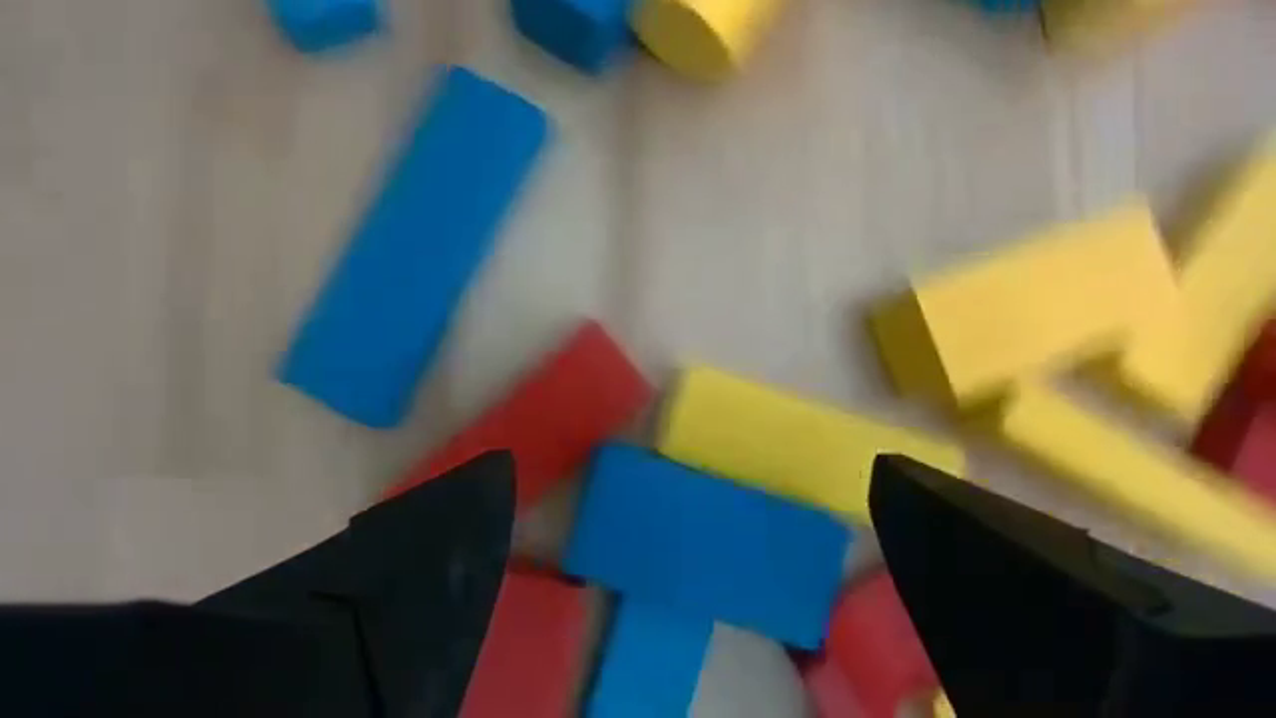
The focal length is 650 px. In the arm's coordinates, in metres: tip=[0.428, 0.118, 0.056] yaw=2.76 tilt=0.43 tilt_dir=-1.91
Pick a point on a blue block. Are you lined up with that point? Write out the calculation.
Blue block: pixel (710, 543)
Spot straight below the gripper: (687, 455)
Offset right in the image ≈ 0.004 m
Offset up in the image ≈ -0.019 m
Image right, in the arm's axes = (cos(yaw), sin(yaw)) = (cos(2.76), sin(2.76)) = (-0.928, 0.372)
Image up, in the arm's axes = (-sin(yaw), cos(yaw)) = (-0.372, -0.928)
Move = offset right * image right + offset up * image up = 0.004 * (-0.928, 0.372) + (-0.019) * (-0.372, -0.928) = (0.003, 0.019) m
Target = tip + move = (0.428, 0.118) + (0.003, 0.019) = (0.431, 0.137) m
Distance to move = sqrt(0.003^2 + 0.019^2) = 0.019 m
Lined up (within 0.02 m)? 0.019 < 0.02, so yes
